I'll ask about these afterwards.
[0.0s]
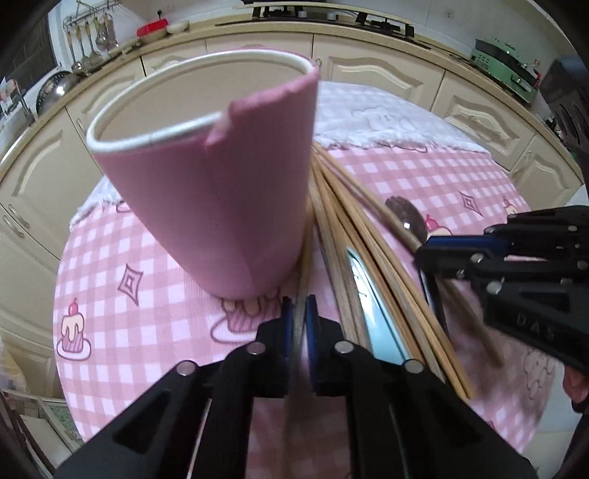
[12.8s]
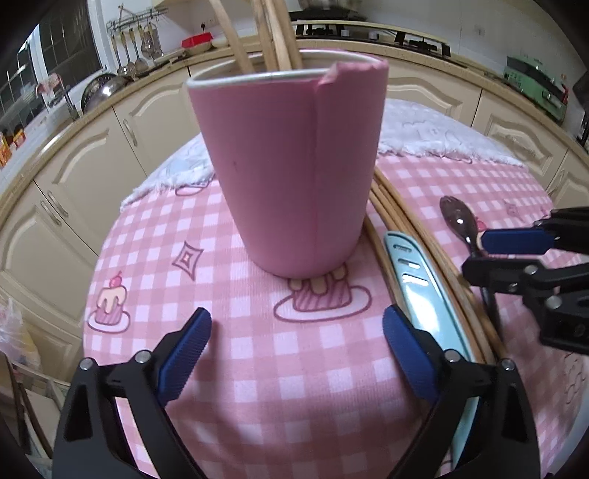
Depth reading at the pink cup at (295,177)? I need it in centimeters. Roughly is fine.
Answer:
approximately 7 cm
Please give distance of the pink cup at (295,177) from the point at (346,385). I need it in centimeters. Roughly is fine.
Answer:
approximately 10 cm
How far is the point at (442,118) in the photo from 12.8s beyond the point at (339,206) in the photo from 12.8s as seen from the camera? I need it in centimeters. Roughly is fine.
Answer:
approximately 17 cm
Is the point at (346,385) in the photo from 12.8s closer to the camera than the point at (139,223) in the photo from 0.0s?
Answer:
yes
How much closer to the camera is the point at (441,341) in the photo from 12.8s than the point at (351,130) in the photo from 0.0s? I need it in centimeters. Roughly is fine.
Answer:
11 cm
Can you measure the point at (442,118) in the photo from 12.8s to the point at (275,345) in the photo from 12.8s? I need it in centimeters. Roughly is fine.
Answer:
approximately 38 cm
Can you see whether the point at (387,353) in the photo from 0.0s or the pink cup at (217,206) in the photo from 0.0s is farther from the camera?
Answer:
the point at (387,353) in the photo from 0.0s
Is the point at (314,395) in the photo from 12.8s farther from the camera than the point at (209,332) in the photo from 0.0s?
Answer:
no
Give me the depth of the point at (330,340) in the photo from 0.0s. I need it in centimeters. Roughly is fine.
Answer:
approximately 9 cm
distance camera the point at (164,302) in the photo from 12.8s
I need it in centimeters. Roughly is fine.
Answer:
approximately 13 cm
